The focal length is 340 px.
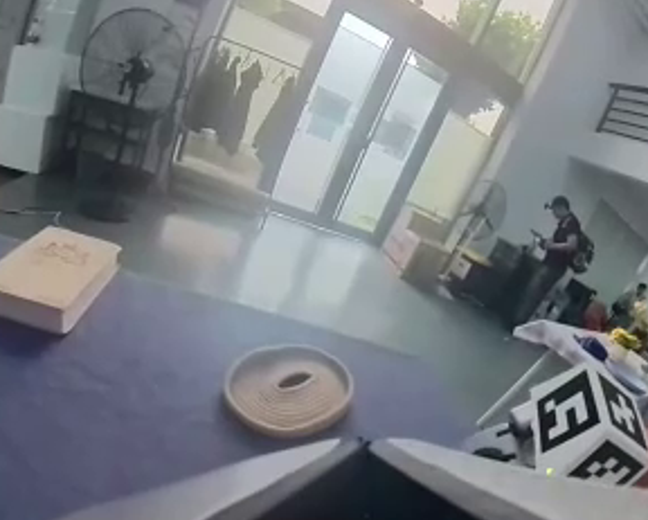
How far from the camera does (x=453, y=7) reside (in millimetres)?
3277

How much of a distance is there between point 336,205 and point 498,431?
12.891ft

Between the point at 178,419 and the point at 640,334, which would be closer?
the point at 178,419

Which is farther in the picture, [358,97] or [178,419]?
[358,97]

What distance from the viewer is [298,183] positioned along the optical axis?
3.907m

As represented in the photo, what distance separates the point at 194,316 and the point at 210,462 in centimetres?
28.4

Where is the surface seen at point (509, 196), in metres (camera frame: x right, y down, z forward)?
(2.482, -0.880, 4.137)

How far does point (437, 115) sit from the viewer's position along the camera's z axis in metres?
3.811

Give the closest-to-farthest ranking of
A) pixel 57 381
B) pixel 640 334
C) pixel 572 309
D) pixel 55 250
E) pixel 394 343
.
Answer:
pixel 57 381, pixel 55 250, pixel 640 334, pixel 394 343, pixel 572 309

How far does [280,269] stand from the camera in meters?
2.825

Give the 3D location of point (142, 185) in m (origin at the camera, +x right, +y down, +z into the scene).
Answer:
(-1.753, -0.722, 3.116)

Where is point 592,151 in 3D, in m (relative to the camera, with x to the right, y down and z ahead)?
(3.727, -1.587, 3.818)

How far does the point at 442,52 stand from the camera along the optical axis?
11.467 feet

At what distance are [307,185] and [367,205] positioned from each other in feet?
2.672

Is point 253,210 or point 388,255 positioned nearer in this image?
point 253,210

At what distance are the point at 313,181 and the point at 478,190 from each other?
83.81 inches

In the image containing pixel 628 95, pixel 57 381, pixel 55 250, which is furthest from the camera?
pixel 628 95

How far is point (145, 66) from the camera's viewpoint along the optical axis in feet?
6.666

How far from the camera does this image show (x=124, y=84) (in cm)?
267.0

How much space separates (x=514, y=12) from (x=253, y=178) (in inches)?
151.92

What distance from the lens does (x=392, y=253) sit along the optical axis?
4.103 m

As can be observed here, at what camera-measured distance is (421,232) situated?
4184mm

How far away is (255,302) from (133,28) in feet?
8.556
